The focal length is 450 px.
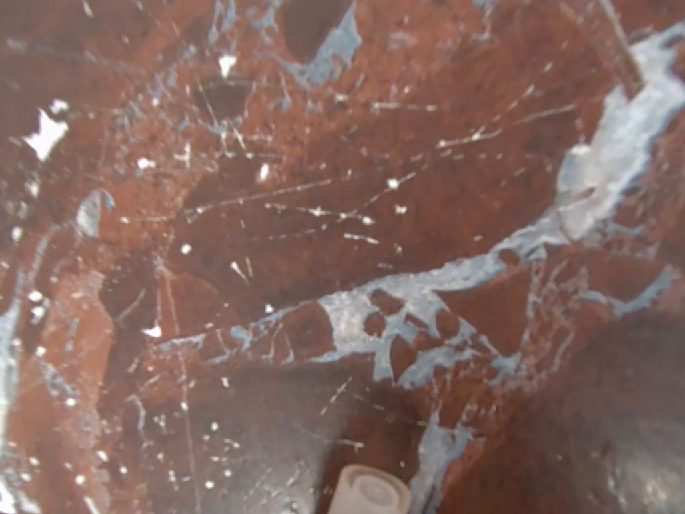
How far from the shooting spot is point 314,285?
0.101 m

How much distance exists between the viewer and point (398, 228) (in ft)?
0.317

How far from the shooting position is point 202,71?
10.9 cm

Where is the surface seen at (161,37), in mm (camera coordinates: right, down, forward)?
(-42, -48, 112)

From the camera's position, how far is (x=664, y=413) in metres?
0.082

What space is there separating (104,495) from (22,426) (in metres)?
0.029

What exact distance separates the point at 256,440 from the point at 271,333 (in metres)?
0.024

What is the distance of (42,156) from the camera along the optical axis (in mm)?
121

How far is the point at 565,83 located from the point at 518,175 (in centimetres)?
1.9

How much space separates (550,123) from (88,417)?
0.416 ft

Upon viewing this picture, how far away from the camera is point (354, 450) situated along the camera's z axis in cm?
9.8

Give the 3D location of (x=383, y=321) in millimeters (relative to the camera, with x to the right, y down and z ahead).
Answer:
(9, 13, 97)

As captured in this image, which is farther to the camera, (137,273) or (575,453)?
(137,273)

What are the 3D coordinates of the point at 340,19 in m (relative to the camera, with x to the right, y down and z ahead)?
(0.000, -0.048, 0.101)

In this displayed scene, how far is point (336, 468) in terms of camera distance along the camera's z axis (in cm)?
9.9

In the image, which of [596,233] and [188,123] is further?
[188,123]

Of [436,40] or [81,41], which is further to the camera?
[81,41]

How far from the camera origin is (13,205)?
0.405 ft

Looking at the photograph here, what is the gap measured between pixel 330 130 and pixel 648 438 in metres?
0.088

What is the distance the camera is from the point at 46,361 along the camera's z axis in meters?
0.120

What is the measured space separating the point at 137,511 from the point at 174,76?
0.329ft
